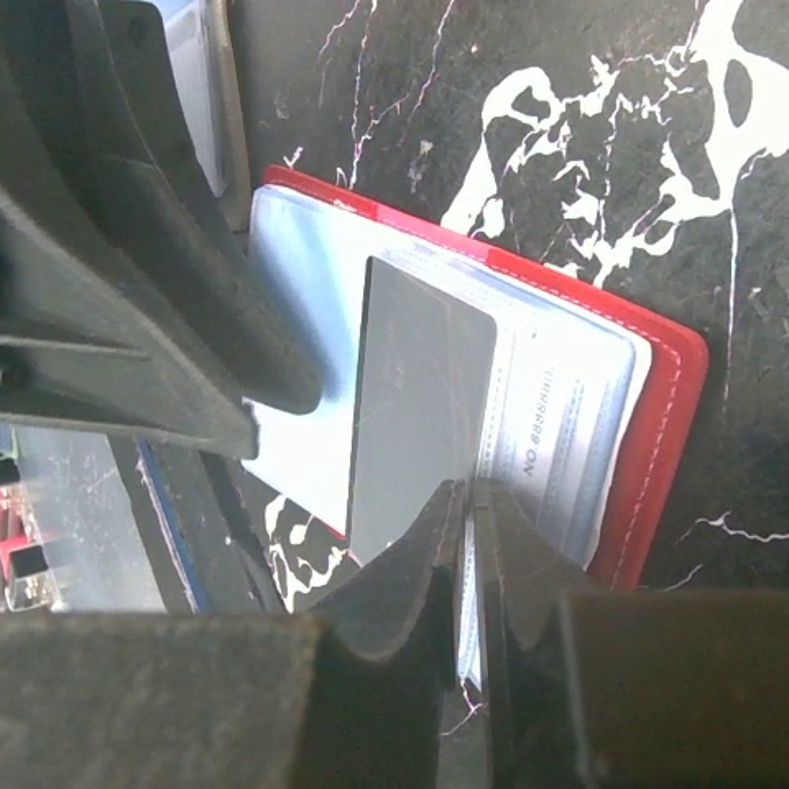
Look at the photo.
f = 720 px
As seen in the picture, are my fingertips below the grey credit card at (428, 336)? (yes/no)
Yes.
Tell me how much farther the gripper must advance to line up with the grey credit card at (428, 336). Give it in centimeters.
Along the gripper's pointing direction, the grey credit card at (428, 336) lies ahead of the fingertips by 3.3 cm.
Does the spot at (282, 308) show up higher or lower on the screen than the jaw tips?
The spot at (282, 308) is higher in the photo.
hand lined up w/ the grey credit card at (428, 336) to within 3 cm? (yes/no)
yes
